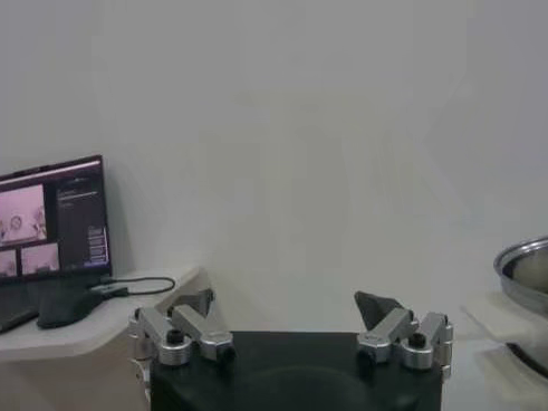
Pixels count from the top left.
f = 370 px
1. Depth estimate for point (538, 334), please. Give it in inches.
roughly 11.7 inches
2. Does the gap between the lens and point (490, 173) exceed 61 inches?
no
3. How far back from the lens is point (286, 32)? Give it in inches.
roughly 28.2 inches
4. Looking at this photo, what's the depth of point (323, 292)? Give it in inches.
roughly 28.3 inches
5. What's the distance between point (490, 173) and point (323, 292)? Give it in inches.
roughly 14.7 inches
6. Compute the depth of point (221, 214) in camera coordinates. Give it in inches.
roughly 29.9 inches
